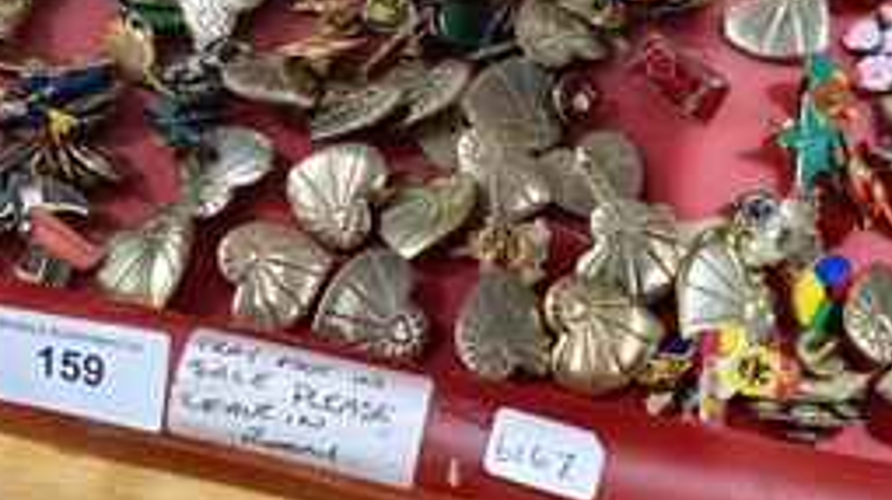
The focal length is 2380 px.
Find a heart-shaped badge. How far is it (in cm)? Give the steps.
Position in the image: (599, 333)
Edges: (571, 277), (620, 386)
Size in the image = √((620 - 571)² + (386 - 277)²) = 120 px
Physical size ≈ 2.6 cm
Distance = focal length · physical size / size in the image = 2380 · 2.6 / 120 = 51.6 cm
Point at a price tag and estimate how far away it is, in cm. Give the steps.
Position in the image: (302, 407)
Edges: (176, 375), (421, 435)
Size in the image = √((421 - 176)² + (435 - 375)²) = 252 px
Physical size ≈ 5.3 cm
Distance = focal length · physical size / size in the image = 2380 · 5.3 / 252 = 50.1 cm
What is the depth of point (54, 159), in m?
0.558
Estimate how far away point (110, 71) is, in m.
0.575
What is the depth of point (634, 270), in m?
0.532
